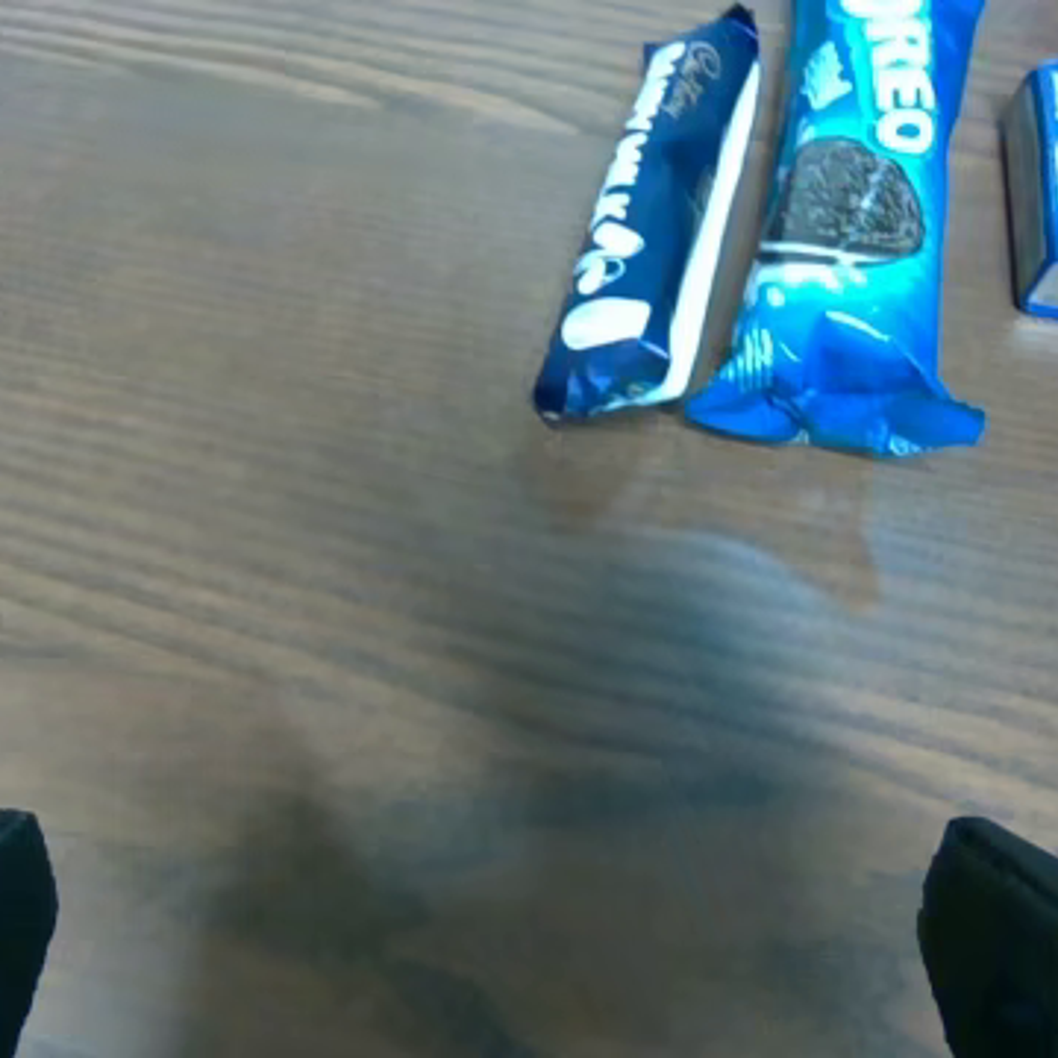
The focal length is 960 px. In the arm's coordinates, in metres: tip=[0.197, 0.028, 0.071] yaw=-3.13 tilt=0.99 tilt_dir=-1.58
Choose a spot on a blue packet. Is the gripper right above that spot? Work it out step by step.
Blue packet: at (627, 342)
Where the gripper would land: (462, 966)
Error right in the picture ~ 0.034 m
Error up in the picture ~ 0.122 m
Picture right, in the arm's axes = (cos(yaw), sin(yaw)) = (cos(-3.13), sin(-3.13)) = (-1.000, -0.012)
Picture up, in the arm's axes = (-sin(yaw), cos(yaw)) = (0.012, -1.000)
Move = error right * picture right + error up * picture up = 0.034 * (-1.000, -0.012) + 0.122 * (0.012, -1.000) = (-0.033, -0.122) m
Target = tip + move = (0.197, 0.028) + (-0.033, -0.122) = (0.164, -0.094) m
Length of the move = sqrt((-0.033)**2 + (-0.122)**2) = 0.126 m
Lined up (within 0.02 m)? 0.126 >= 0.02, so no
